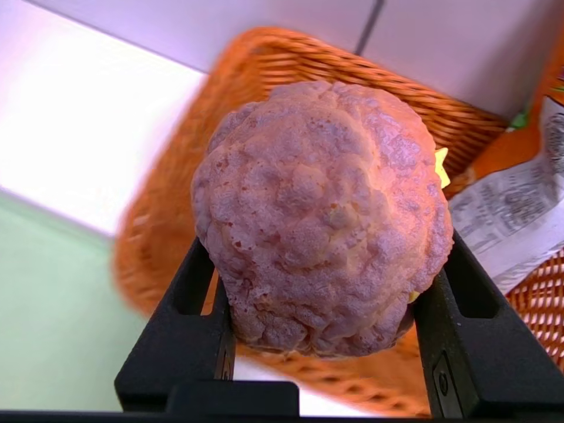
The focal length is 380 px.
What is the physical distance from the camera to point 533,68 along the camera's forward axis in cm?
21.2

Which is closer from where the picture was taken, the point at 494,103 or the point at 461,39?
the point at 461,39

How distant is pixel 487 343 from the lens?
79 mm

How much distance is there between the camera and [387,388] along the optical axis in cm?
19.1

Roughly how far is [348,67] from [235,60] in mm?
73

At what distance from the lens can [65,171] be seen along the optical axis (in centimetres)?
29.8

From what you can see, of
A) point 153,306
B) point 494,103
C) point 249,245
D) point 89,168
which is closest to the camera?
point 249,245

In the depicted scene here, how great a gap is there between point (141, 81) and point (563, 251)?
0.361 meters

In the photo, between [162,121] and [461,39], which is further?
[162,121]

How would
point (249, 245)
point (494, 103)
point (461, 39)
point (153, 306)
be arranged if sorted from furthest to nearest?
point (494, 103) > point (461, 39) > point (153, 306) > point (249, 245)

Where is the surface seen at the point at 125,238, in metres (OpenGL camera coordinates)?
(-0.082, -0.014, -0.200)

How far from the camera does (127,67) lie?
33.4cm

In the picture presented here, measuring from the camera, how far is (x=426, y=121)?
0.260 meters

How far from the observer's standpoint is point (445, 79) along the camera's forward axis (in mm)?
243

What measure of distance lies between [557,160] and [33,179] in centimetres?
34.3

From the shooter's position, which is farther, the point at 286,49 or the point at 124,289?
the point at 286,49

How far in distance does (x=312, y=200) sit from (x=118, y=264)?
0.150 m

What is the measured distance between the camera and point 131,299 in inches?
7.54

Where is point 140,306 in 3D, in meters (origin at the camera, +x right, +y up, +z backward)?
(-0.071, -0.048, -0.191)

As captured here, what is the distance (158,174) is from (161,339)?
5.72 inches

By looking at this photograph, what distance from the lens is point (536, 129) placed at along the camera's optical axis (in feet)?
0.665

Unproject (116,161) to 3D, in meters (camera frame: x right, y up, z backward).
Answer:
(-0.132, 0.040, -0.306)

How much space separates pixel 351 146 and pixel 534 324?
0.263m
